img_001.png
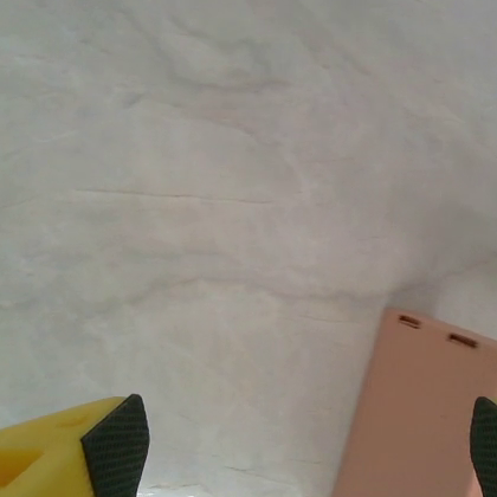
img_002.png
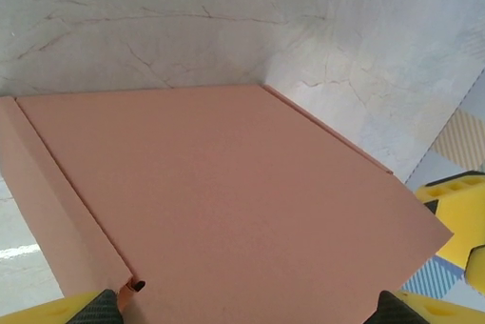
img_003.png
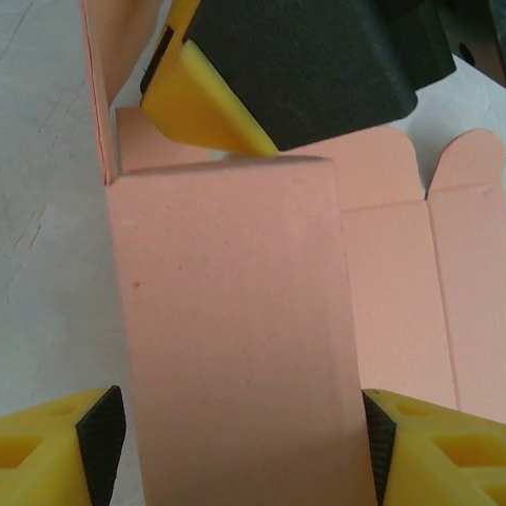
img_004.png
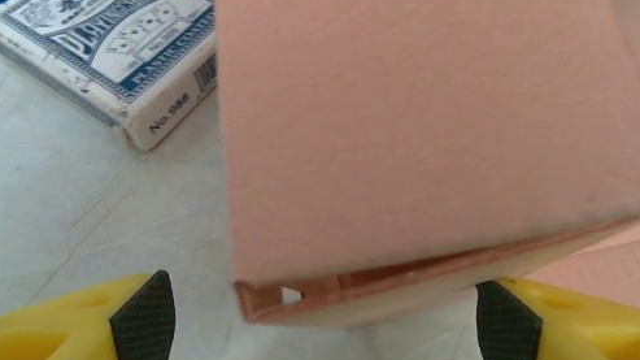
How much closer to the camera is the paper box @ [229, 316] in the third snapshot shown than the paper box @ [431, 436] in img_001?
16.6 cm

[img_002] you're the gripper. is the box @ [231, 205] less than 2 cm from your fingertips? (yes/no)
no

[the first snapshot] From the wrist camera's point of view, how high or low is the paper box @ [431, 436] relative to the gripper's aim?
12.0 cm down

